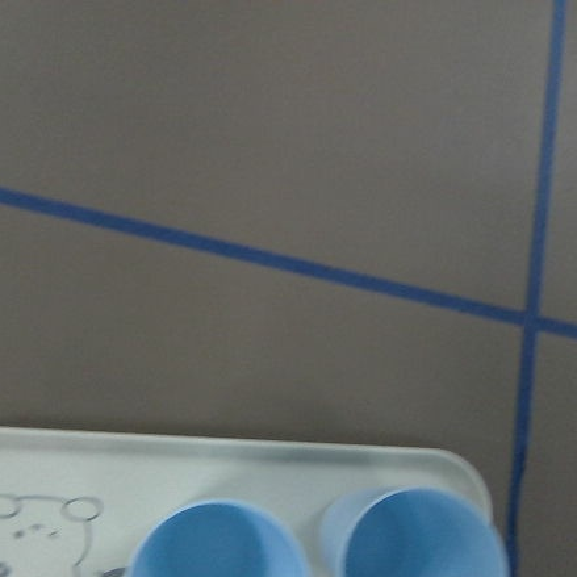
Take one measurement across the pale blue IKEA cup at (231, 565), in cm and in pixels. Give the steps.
Physical size: about 8.7 cm
Edges: (130, 565), (306, 565)
Size in the image = 306 - 130 = 176 px
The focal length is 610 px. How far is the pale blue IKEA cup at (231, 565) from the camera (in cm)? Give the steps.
Depth = focal length * physical size / size in the image = 610 * 8.7 / 176 = 30.2 cm
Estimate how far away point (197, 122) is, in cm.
34.5
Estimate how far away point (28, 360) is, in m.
0.317
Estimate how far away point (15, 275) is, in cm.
31.9
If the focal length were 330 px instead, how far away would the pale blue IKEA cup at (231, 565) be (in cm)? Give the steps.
Depth = focal length * physical size / size in the image = 330 * 8.7 / 176 = 16.3 cm
